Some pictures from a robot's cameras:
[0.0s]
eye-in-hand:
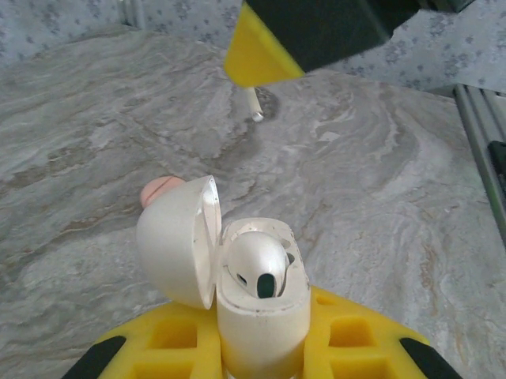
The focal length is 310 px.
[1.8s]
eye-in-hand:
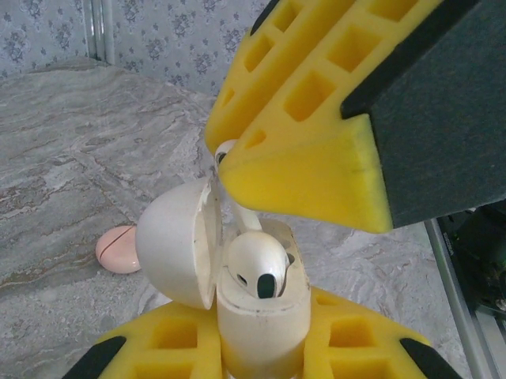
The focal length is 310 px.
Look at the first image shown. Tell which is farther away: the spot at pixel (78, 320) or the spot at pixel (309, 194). The spot at pixel (309, 194).
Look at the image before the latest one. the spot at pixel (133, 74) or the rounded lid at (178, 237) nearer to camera The rounded lid at (178, 237).
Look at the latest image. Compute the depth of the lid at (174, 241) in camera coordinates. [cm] ~6.0 cm.
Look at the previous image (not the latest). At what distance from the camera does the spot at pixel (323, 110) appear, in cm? ~48.0 cm.
